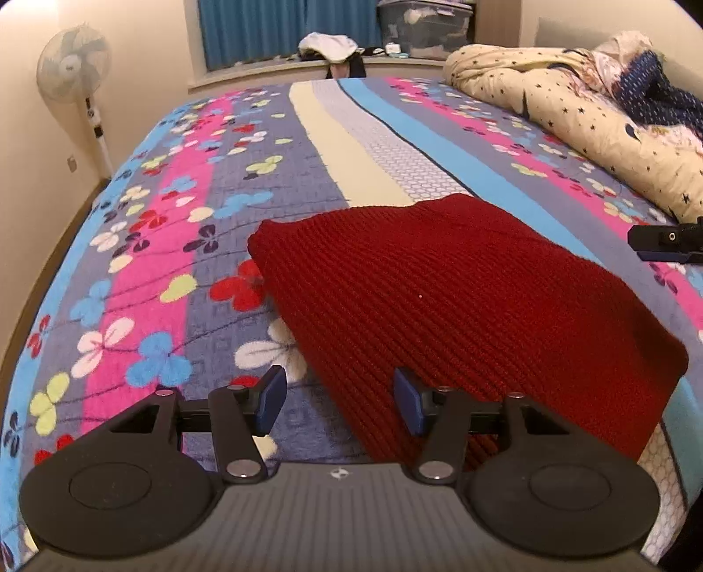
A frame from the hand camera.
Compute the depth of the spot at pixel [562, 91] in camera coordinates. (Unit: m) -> 0.702 metres
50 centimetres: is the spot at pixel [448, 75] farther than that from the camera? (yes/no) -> yes
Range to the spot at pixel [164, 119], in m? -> 0.967 metres
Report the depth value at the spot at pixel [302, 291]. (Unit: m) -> 0.215 metres
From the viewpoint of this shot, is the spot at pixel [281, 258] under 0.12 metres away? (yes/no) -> no
